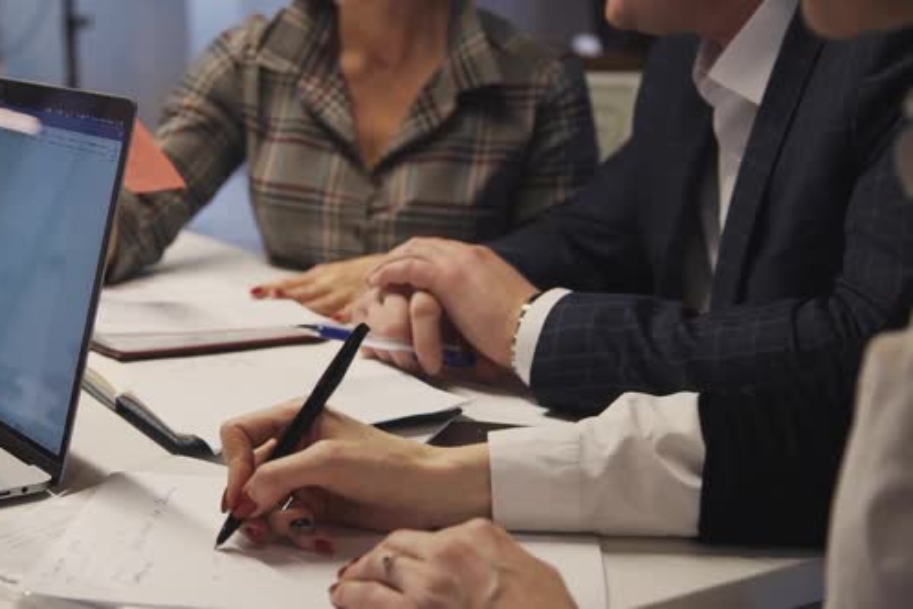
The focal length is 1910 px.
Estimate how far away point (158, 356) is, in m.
1.399
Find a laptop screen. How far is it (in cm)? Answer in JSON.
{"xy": [8, 254], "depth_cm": 120.5}
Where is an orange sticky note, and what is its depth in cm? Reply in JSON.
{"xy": [149, 166], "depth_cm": 158.3}
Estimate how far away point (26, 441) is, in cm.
116.3
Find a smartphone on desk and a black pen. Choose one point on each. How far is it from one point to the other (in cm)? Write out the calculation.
Smartphone on desk: at (466, 431), depth ≈ 125.7 cm
Black pen: at (308, 411), depth ≈ 114.3 cm
Offset across the image ≈ 10.2 cm
Depth offset = 125.7 - 114.3 = 11.4 cm
Distance = sqrt(offset across the image^2 + depth offset^2) = sqrt(10.2^2 + 11.4^2) = 15.3 cm
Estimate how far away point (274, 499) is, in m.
1.085
